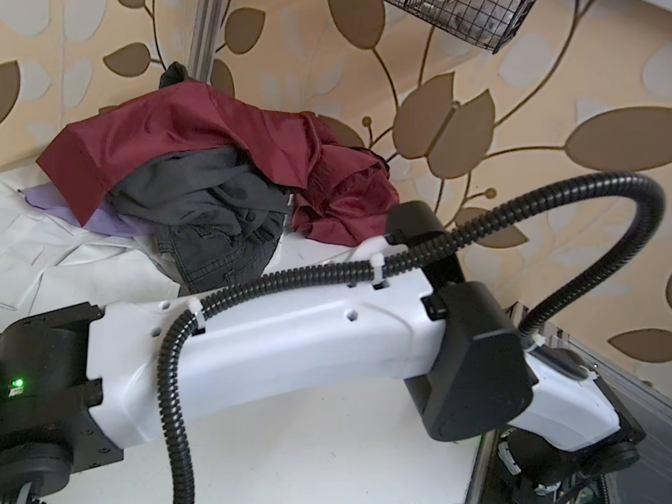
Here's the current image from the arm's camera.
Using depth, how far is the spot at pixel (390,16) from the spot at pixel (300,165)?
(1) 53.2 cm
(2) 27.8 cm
(2)
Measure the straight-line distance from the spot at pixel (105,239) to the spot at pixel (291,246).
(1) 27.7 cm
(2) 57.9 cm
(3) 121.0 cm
(1)
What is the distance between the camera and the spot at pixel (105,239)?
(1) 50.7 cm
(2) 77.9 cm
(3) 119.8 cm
(1)
